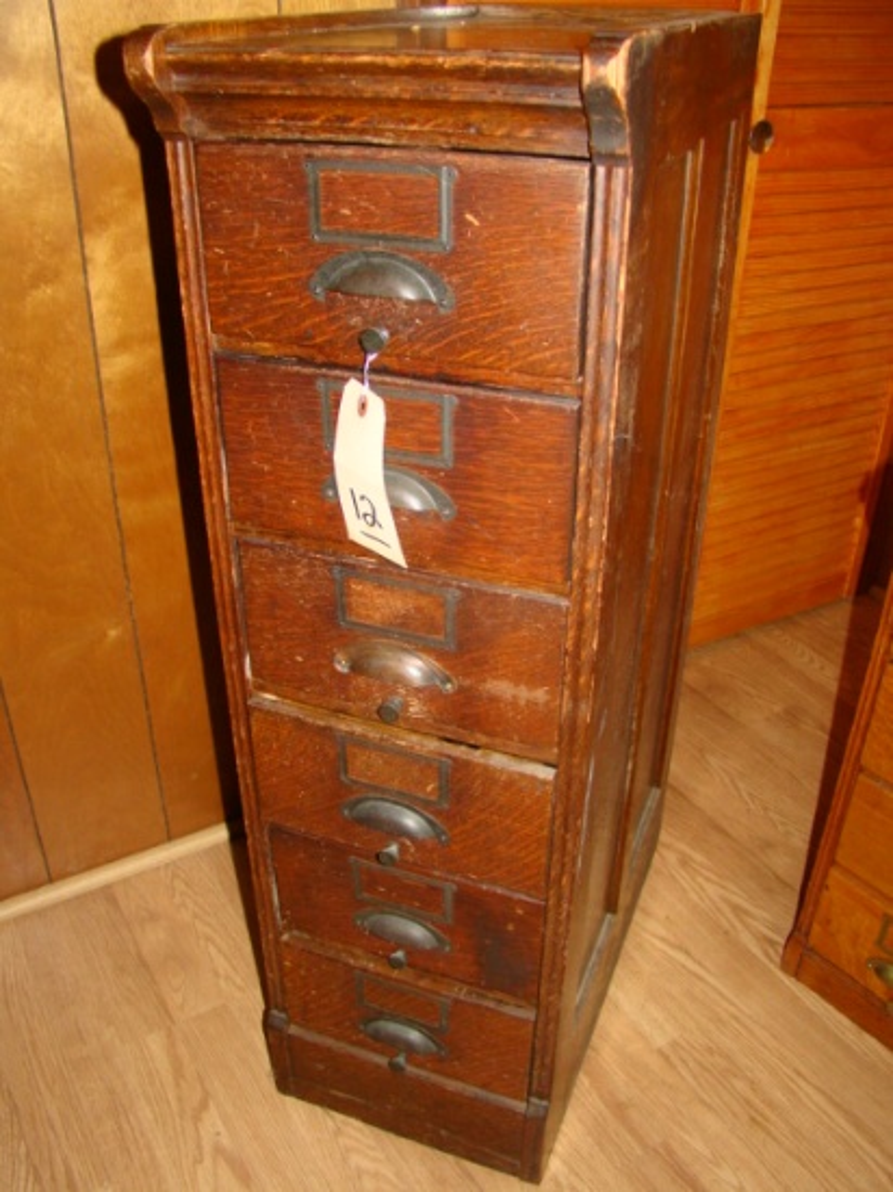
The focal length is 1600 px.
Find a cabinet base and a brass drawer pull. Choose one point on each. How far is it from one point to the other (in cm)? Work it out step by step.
Cabinet base: pixel (399, 1102), depth ≈ 145.9 cm
Brass drawer pull: pixel (380, 278), depth ≈ 105.5 cm
Offset in the image plane ≈ 67.3 cm
Depth offset = 145.9 − 105.5 = 40.4 cm
Straight-line distance = √(offset in the image plane² + depth offset²) = √(67.3² + 40.4²) = 78.5 cm
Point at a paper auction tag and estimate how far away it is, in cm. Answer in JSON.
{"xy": [365, 473], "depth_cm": 112.3}
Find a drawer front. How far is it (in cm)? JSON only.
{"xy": [397, 258], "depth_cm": 105.1}
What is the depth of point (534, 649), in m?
1.157
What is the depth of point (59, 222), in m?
1.421
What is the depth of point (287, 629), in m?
1.237
